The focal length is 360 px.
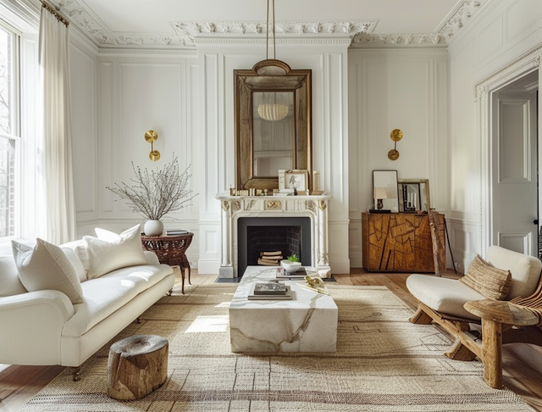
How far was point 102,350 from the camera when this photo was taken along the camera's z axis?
2.53m

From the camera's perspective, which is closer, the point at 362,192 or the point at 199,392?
the point at 199,392

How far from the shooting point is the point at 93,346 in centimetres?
216

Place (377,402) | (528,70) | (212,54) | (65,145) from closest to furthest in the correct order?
(377,402)
(528,70)
(65,145)
(212,54)

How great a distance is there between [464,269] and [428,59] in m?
3.16

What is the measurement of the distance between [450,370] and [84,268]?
2.86 meters

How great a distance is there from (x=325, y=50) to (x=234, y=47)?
1304 millimetres

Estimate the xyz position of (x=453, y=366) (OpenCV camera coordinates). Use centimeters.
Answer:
(116, 102, 225)

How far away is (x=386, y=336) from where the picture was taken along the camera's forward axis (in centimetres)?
273

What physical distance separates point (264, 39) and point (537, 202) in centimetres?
420

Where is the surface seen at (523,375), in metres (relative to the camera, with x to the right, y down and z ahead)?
(1.54, 1.03, 2.17)

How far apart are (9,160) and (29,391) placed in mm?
2880

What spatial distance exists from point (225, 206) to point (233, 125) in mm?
1188

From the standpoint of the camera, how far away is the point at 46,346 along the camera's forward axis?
2031mm

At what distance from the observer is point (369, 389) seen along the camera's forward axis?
1976 mm

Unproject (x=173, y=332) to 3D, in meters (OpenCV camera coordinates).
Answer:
(-0.78, 1.01, 2.85)

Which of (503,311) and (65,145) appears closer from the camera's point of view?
(503,311)

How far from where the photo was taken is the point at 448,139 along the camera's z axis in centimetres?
540

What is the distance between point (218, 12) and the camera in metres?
4.54

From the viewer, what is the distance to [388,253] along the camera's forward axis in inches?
199

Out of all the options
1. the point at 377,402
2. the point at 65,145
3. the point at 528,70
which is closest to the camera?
the point at 377,402

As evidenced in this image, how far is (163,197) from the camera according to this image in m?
4.84

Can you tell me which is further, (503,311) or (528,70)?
(528,70)
